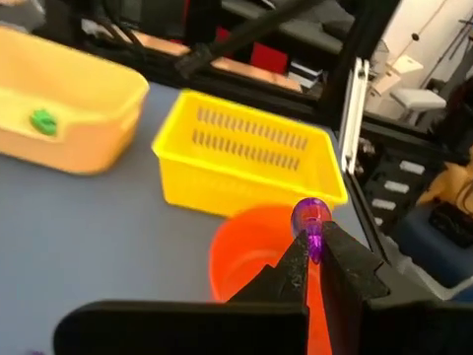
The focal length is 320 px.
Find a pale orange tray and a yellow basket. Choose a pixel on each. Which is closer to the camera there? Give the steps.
Pale orange tray: pixel (23, 74), depth: about 29.2 cm
Yellow basket: pixel (245, 159), depth: about 33.9 cm
Comparison: 29.2 < 33.9
Answer: pale orange tray
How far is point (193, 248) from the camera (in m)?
0.238
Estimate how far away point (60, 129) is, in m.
0.282
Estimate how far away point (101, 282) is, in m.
0.195
